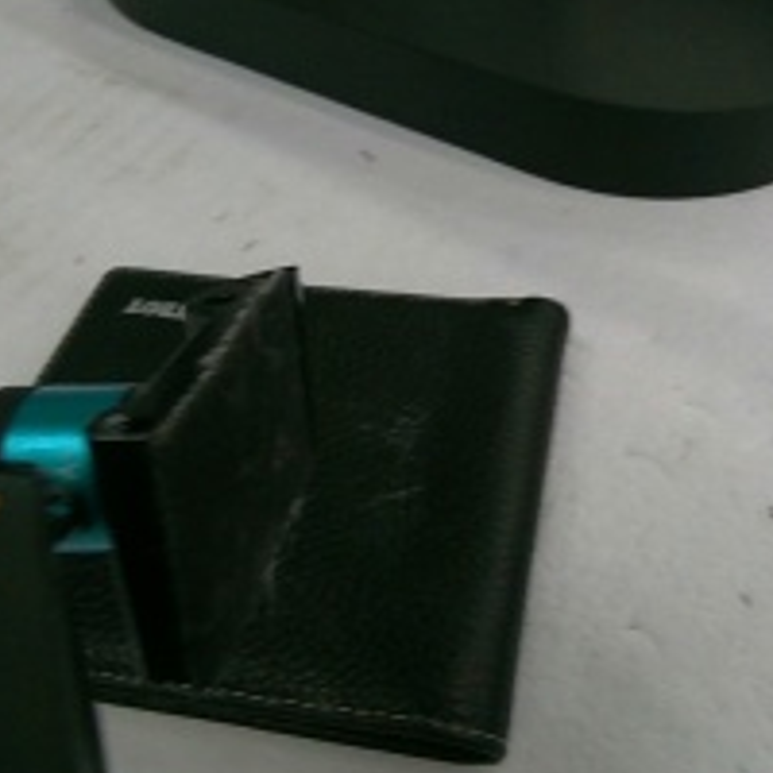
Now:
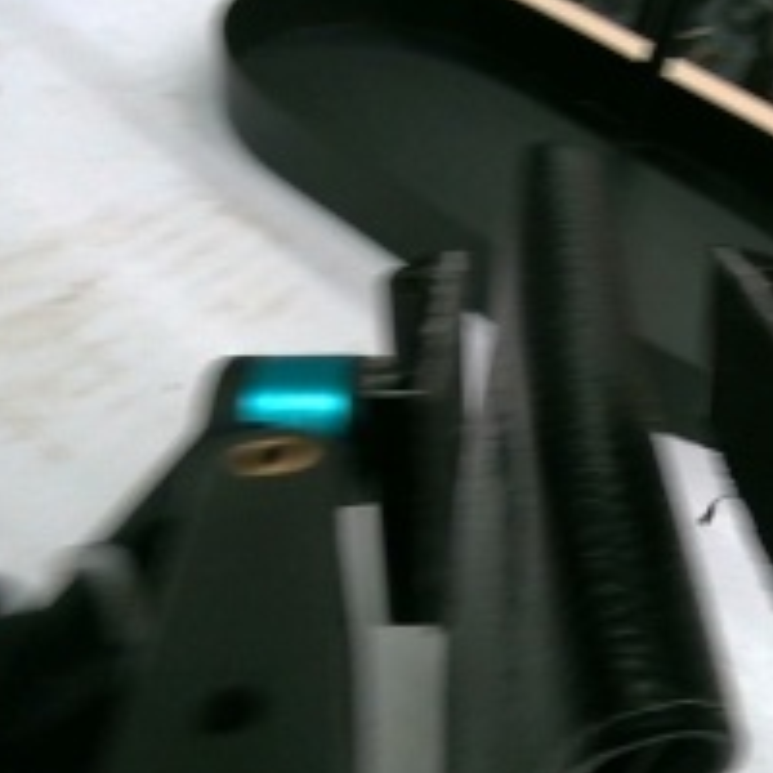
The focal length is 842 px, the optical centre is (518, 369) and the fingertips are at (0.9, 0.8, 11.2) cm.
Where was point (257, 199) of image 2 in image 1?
[146, 61]
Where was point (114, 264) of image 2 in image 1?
[5, 158]
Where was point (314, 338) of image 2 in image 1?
[217, 184]
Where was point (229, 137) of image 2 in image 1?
[111, 8]
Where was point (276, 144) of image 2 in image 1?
out of view
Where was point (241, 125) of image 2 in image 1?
out of view
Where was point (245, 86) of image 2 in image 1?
out of view
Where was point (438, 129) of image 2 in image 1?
out of view
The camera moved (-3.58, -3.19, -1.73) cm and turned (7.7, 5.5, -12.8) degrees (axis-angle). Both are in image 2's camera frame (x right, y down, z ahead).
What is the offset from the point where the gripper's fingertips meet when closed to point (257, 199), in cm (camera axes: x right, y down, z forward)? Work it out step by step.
In image 1: (146, 61)
Lens distortion: small
Without the rotation = (146, 61) rotated by (-7.7, -5.5, 12.8) degrees = (132, 91)
Parallax in x = 132 - 257 = -125 px
Pixels from centre = 132 - 518 = -386 px
Depth = (focal length * move right - pixels from centre * move ahead) / parallax = (842 * (-3.58) - (-386) * (-1.73)) / (-125) = (-3014.36 - 667.78) / (-125) = -3682.14 / (-125) = 29.5 cm
Right of the camera = (x - centre x) * depth / focal length = (257 - 518) * 29.5 / 842 = -9.1 cm
Down from the camera = (y - centre y) * depth / focal length = (199 - 369) * 29.5 / 842 = -6.0 cm
Offset = (right, down, depth) - fingertips = (-9.1, -6.0, 29.5) - (0.9, 0.8, 11.2) = (-10.0, -6.8, 18.3) cm
Is that point where the fingertips would close? no
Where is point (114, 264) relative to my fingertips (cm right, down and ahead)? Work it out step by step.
In image 1: (5, 158)
Lens distortion: small
Without the rotation = (5, 158) rotated by (-7.7, -5.5, 12.8) degrees = (-42, 146)
Parallax in x = -42 - 114 = -156 px
Pixels from centre = -42 - 518 = -560 px
Depth = (focal length * move right - pixels from centre * move ahead) / parallax = (842 * (-3.58) - (-560) * (-1.73)) / (-156) = (-3014.36 - 968.8) / (-156) = -3983.16 / (-156) = 25.5 cm
Right of the camera = (x - centre x) * depth / focal length = (114 - 518) * 25.5 / 842 = -12.2 cm
Down from the camera = (y - centre y) * depth / focal length = (264 - 369) * 25.5 / 842 = -3.2 cm
Offset = (right, down, depth) - fingertips = (-12.2, -3.2, 25.5) - (0.9, 0.8, 11.2) = (-13.1, -4.0, 14.3) cm
Is that point where the fingertips would close? no
